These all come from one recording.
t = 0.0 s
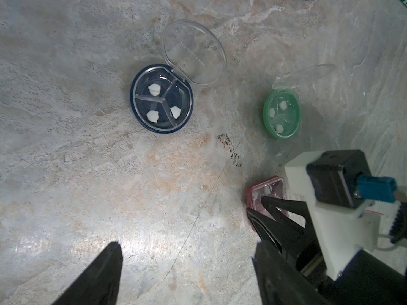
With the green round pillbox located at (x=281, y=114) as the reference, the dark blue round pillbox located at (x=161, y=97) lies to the left in the picture.
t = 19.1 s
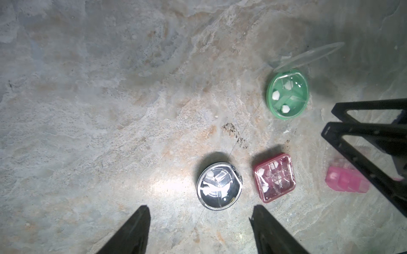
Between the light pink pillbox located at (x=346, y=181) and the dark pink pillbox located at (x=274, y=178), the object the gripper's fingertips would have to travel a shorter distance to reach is the dark pink pillbox.
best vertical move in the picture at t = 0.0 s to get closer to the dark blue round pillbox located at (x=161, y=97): up
